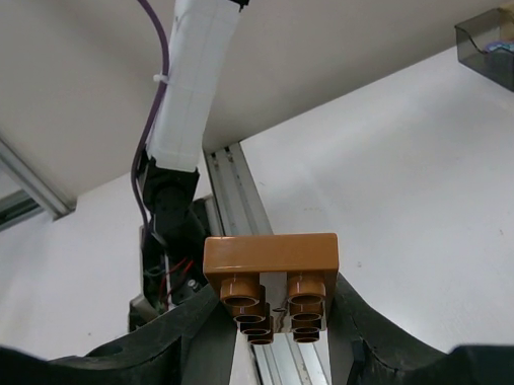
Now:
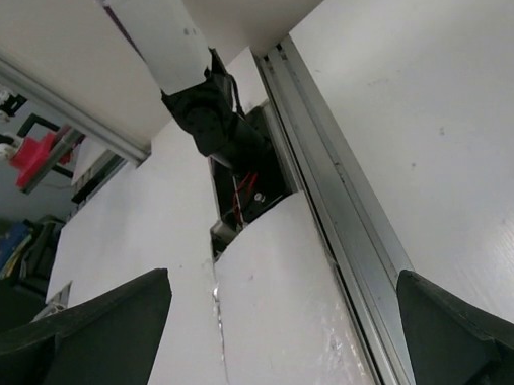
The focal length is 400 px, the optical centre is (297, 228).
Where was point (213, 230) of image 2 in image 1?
[132, 303]
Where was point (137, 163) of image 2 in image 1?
[55, 216]
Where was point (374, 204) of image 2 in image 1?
hidden
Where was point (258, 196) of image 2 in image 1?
[191, 282]
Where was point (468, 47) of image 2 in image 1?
[385, 203]
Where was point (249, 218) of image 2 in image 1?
[178, 301]
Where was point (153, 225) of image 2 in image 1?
[63, 285]
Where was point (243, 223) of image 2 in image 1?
[170, 304]
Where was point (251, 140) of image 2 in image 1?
[194, 230]
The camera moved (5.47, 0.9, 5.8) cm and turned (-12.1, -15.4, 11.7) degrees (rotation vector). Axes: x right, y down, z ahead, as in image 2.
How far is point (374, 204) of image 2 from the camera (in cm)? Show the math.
Same point in image 1: hidden, so can't triangulate
Estimated depth ≈ 38.5 cm
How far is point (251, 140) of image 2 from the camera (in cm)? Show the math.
Same point in image 1: (194, 230)
Lens distortion: small
Without the rotation = (194, 230) rotated by (12.1, 15.4, -11.7) degrees = (296, 156)
Disparity in x = 296 - 251 = 45 px
Pixels from centre = 296 - 297 = -1 px
Depth = (focal length * move right - pixels from centre * move ahead) / disparity = (400 * 5.47 - (-1) * 5.8) / 45 = (2188 - (-5.8)) / 45 = 2193.8 / 45 = 48.8 cm
